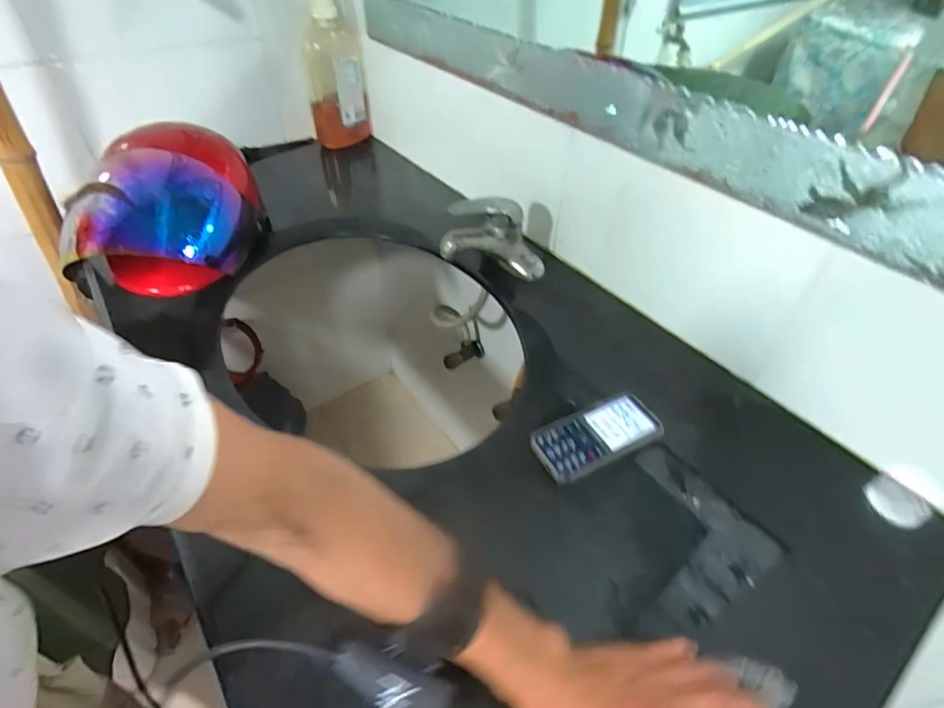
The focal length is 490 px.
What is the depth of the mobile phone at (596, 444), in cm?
49.6
